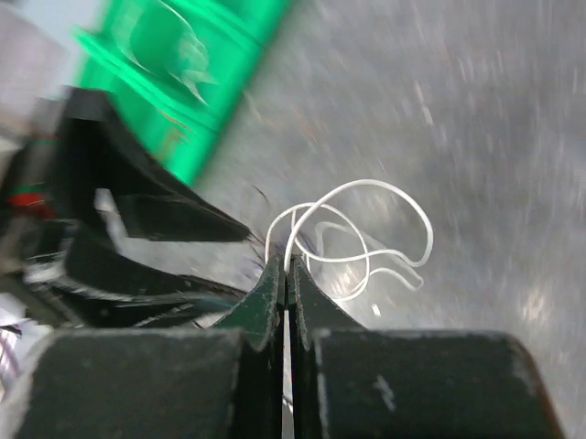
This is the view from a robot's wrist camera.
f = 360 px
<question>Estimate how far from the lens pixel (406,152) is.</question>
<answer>14.2in</answer>
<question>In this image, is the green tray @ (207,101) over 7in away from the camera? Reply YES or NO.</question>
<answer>YES</answer>
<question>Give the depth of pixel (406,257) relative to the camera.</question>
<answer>14.1in</answer>
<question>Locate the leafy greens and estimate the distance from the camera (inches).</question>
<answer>Not visible</answer>
